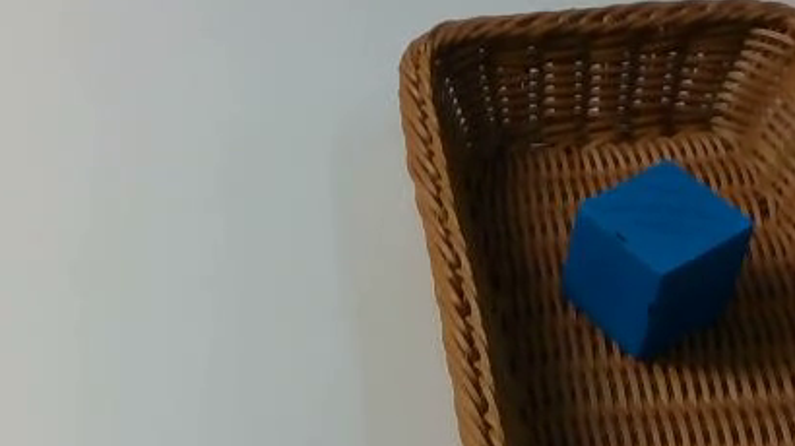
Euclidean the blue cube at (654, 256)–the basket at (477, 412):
0.11 meters.
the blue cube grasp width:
0.08 meters.
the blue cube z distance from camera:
0.47 meters.
